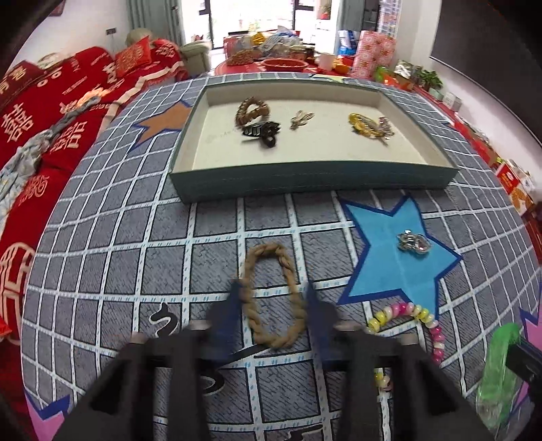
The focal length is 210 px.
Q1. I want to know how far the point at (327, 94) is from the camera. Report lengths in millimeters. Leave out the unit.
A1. 275

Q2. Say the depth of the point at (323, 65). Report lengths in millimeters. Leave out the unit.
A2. 797

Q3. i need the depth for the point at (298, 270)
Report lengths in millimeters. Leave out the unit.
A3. 136

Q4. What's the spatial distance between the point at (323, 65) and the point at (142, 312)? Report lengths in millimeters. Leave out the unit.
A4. 1183

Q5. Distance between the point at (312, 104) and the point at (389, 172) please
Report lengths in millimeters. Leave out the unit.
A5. 180

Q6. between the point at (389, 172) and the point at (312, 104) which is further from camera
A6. point at (312, 104)

